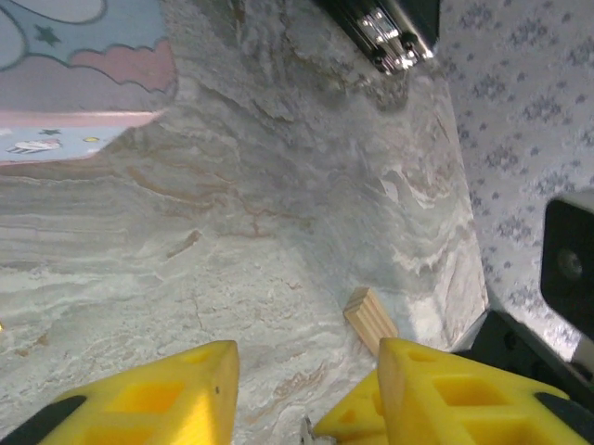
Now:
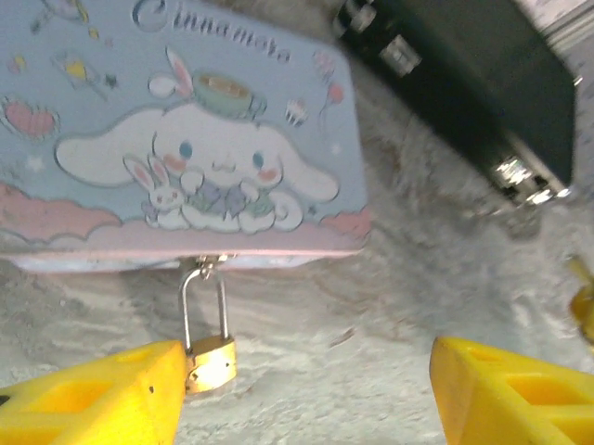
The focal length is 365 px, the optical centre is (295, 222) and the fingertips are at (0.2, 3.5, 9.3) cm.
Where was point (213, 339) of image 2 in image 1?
out of view
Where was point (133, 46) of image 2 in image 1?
out of view
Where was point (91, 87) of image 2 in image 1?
out of view
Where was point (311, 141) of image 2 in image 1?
out of view
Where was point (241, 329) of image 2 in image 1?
[7, 258]
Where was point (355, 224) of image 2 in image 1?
[146, 69]
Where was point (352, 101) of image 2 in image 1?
out of view
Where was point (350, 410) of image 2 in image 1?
[205, 327]
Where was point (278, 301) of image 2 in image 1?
[72, 209]
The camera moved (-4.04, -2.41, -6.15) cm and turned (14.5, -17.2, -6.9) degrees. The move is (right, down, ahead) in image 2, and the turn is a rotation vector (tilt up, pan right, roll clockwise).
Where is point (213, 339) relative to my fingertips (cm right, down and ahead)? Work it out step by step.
Same point in image 1: out of view, so can't triangulate
Depth by eye ≈ 20.4 cm
Right of the camera = (x - centre x) * depth / focal length = (213 - 295) * 20.4 / 365 = -4.6 cm
Down from the camera = (y - centre y) * depth / focal length = (339 - 222) * 20.4 / 365 = 6.5 cm
Offset = (right, down, depth) - fingertips = (-4.6, 6.5, 20.4) - (0.2, 3.5, 9.3) = (-4.8, 3.0, 11.1) cm
Would the fingertips close on that exact spot? no
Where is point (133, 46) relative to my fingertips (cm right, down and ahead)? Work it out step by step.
Same point in image 1: out of view, so can't triangulate
Depth by eye ≈ 16.0 cm
Right of the camera = (x - centre x) * depth / focal length = (133 - 295) * 16.0 / 365 = -7.1 cm
Down from the camera = (y - centre y) * depth / focal length = (46 - 222) * 16.0 / 365 = -7.7 cm
Offset = (right, down, depth) - fingertips = (-7.1, -7.7, 16.0) - (0.2, 3.5, 9.3) = (-7.3, -11.2, 6.7) cm
Would the fingertips close on that exact spot? no
